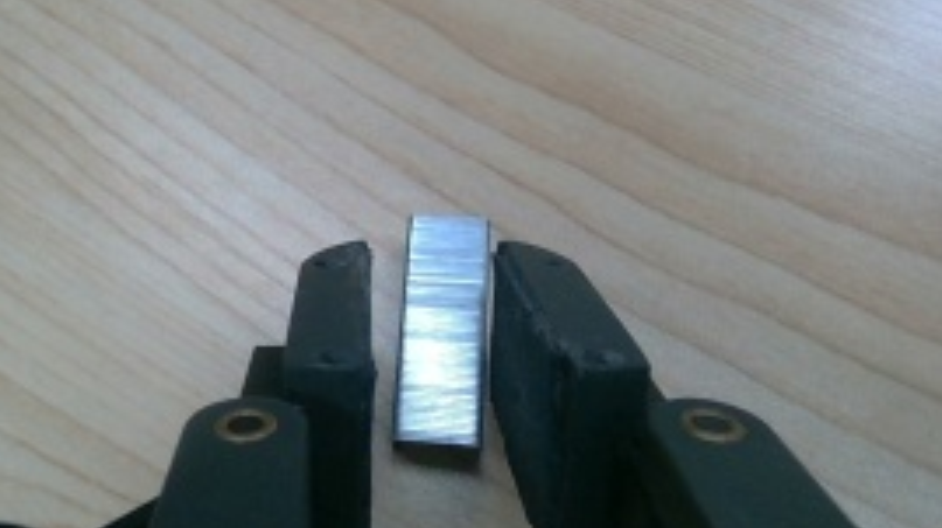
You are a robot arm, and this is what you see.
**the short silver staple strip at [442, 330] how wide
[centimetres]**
1.1 cm

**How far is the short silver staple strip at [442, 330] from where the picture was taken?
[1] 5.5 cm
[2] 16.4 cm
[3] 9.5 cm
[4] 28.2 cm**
[3] 9.5 cm

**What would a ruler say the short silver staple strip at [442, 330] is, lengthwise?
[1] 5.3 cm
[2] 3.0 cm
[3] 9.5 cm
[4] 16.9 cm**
[2] 3.0 cm

